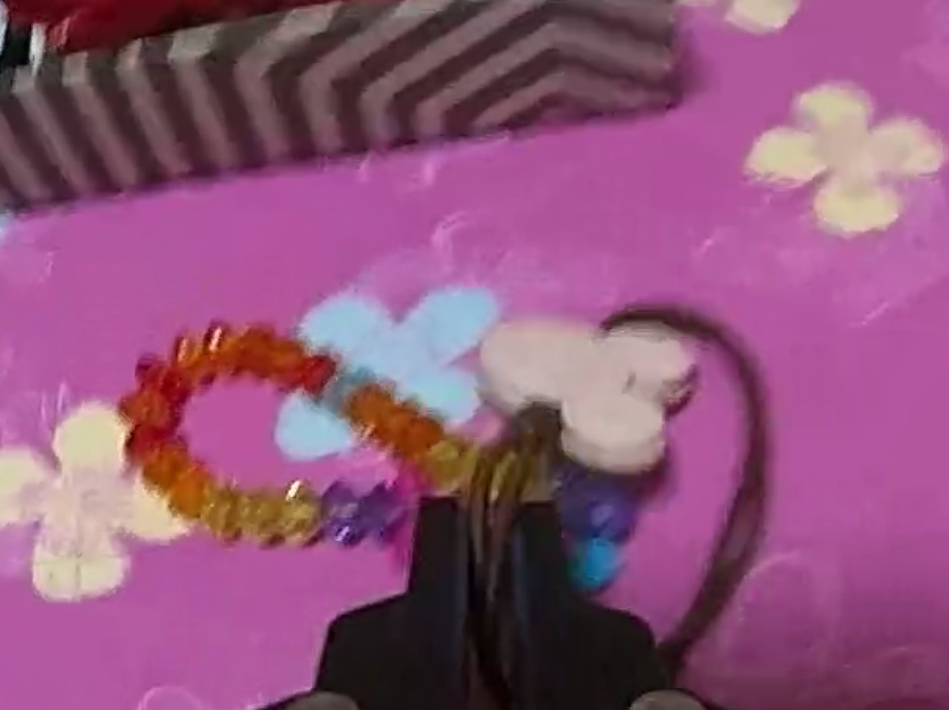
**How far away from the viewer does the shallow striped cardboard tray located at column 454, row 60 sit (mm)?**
181 mm

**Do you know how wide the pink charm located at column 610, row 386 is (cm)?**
3.2 cm

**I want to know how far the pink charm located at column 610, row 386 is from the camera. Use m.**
0.150 m

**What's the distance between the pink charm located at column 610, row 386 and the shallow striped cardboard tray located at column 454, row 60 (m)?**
0.071 m

